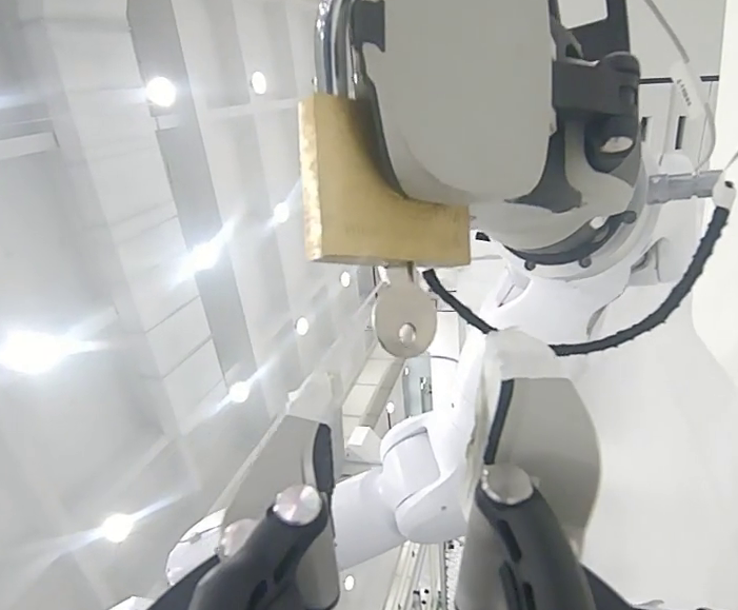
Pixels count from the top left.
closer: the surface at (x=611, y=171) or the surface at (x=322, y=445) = surface at (x=322, y=445)
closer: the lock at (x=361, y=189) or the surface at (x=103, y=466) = lock at (x=361, y=189)
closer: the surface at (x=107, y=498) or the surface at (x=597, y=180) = surface at (x=597, y=180)
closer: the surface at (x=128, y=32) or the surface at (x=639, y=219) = surface at (x=639, y=219)
